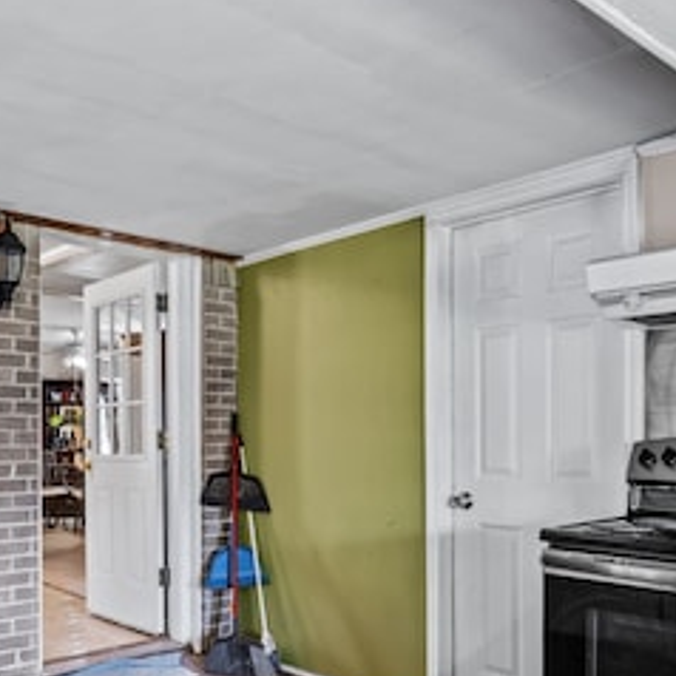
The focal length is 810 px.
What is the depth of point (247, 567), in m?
4.35
